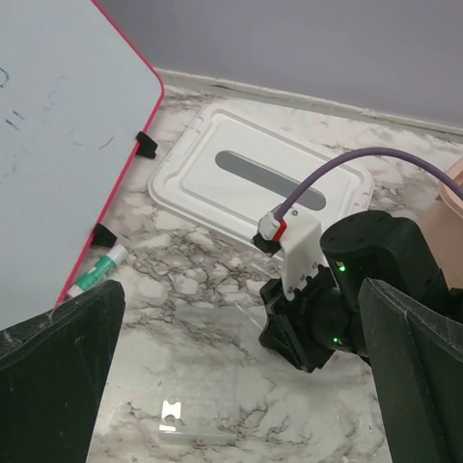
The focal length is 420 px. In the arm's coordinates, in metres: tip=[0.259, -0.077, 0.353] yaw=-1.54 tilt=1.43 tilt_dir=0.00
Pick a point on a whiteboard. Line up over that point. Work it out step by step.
Whiteboard: pixel (6, 91)
Where the gripper would land: (187, 424)
Offset right in the picture ≈ -0.218 m
Offset up in the picture ≈ 0.289 m
Picture right, in the arm's axes = (cos(yaw), sin(yaw)) = (cos(-1.54), sin(-1.54)) = (0.031, -1.000)
Picture up, in the arm's axes = (-sin(yaw), cos(yaw)) = (1.000, 0.031)
Move = offset right × picture right + offset up × picture up = -0.218 × (0.031, -1.000) + 0.289 × (1.000, 0.031) = (0.282, 0.227) m
Goal = tip + move = (0.259, -0.077) + (0.282, 0.227) = (0.541, 0.150) m
Length of the move = √(0.282² + 0.227²) = 0.362 m
Already lined up (within 0.02 m)? 0.362 ≥ 0.02, so no
